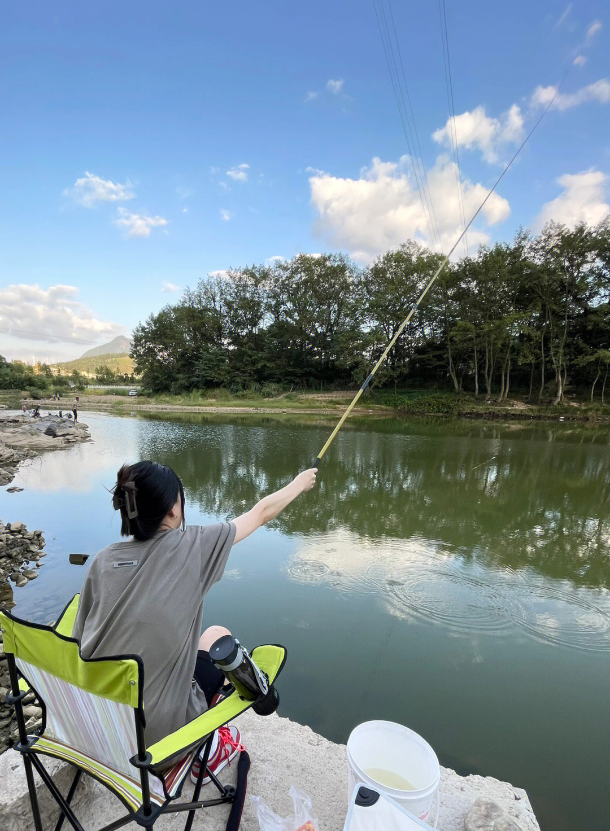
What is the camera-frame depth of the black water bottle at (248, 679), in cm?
126.8
